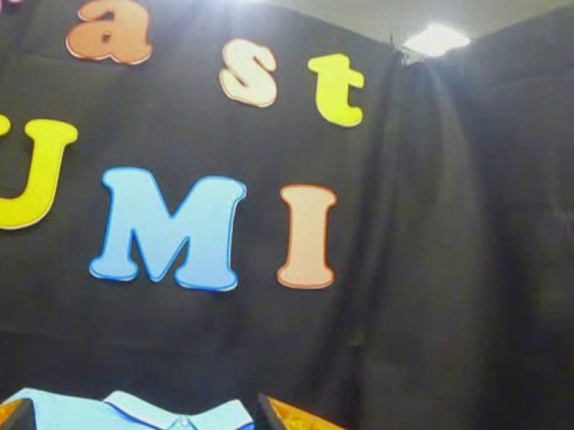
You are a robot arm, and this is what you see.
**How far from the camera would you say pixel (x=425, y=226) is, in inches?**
I'd estimate 44.8 in.

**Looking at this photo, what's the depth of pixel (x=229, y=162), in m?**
Depth: 1.095 m.

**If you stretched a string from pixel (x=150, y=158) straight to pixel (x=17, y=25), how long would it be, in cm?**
approx 54.8 cm

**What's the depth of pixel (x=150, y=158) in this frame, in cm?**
101.7 cm, roughly.

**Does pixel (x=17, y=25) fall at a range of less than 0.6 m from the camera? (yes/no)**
No.

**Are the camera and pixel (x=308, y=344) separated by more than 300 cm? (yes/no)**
No.

